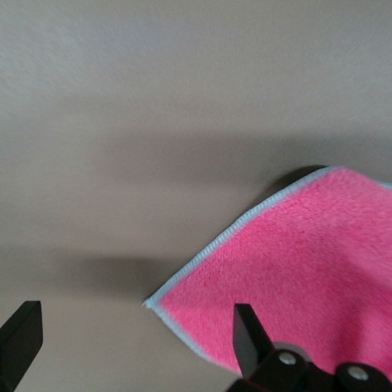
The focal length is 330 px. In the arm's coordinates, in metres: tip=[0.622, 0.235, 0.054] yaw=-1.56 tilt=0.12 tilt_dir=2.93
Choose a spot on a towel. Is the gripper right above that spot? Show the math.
Towel: at (313, 266)
Where the gripper would land: (147, 262)
Offset right in the image ≈ 0.108 m
Offset up in the image ≈ 0.000 m
Image right, in the arm's axes = (cos(yaw), sin(yaw)) = (cos(-1.56), sin(-1.56)) = (0.011, -1.000)
Image up, in the arm's axes = (-sin(yaw), cos(yaw)) = (1.000, 0.011)
Move = offset right × image right + offset up × image up = 0.108 × (0.011, -1.000) + 0.000 × (1.000, 0.011) = (0.001, -0.108) m
Target = tip + move = (0.622, 0.235) + (0.001, -0.108) = (0.623, 0.127) m
Length of the move = √(0.001² + (-0.108)²) = 0.108 m
Lined up (within 0.02 m)? 0.108 ≥ 0.02, so no
